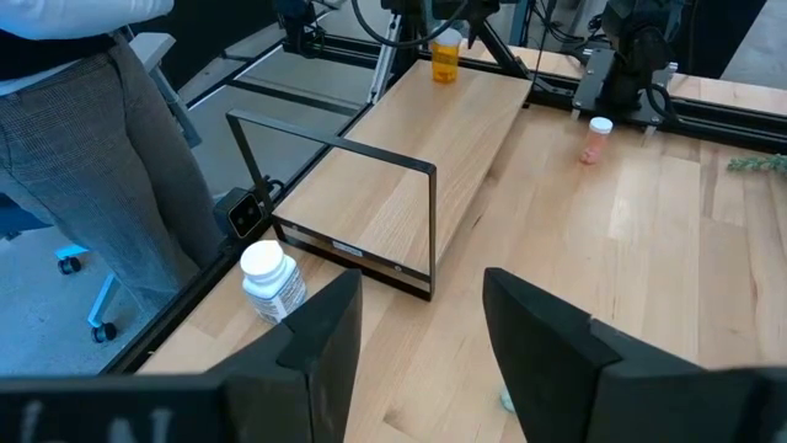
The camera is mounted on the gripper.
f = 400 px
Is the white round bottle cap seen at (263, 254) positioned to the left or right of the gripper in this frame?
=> left
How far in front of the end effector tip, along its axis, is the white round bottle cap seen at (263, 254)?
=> 0.237m
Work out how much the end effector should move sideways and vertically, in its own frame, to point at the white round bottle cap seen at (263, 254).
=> 0.130m left, 0.104m down
